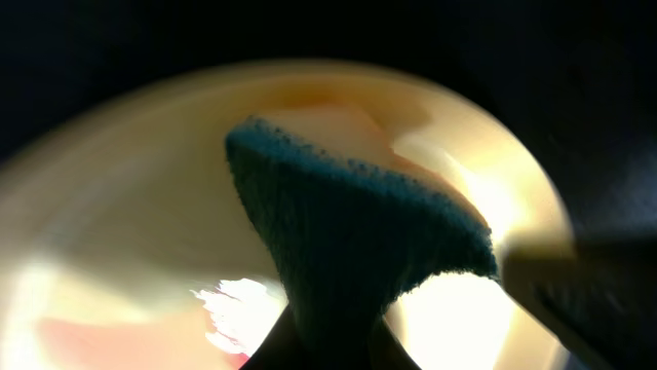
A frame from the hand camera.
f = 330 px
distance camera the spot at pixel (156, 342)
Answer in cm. 10.7 cm
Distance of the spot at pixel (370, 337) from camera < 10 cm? Yes
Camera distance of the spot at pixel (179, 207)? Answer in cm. 9.3 cm
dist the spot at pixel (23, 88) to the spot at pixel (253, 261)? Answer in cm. 6.9 cm
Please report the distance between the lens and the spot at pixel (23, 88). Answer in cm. 7.1 cm
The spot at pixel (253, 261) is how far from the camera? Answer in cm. 10.2 cm
